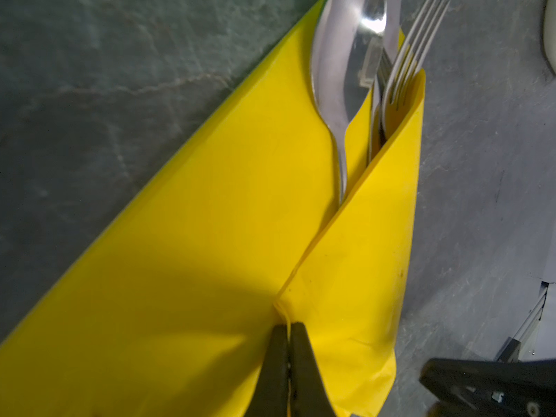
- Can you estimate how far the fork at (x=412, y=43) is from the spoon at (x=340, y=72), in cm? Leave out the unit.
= 5.7
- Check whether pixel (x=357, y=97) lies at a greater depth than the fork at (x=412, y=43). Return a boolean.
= false
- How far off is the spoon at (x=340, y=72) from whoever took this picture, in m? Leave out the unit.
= 0.081
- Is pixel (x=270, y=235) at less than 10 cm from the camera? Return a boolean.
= true
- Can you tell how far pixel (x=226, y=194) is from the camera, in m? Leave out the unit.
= 0.073
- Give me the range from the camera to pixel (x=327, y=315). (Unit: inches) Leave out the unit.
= 4.1
